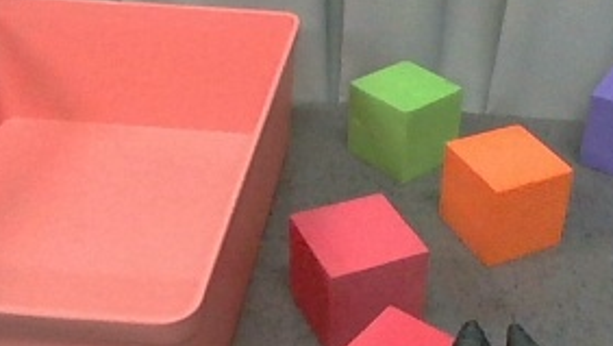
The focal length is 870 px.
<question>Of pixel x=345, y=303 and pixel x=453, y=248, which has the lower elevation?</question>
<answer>Pixel x=453, y=248</answer>
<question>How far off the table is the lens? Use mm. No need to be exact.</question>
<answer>351 millimeters</answer>
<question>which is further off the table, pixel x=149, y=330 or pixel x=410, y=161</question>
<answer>Pixel x=149, y=330</answer>
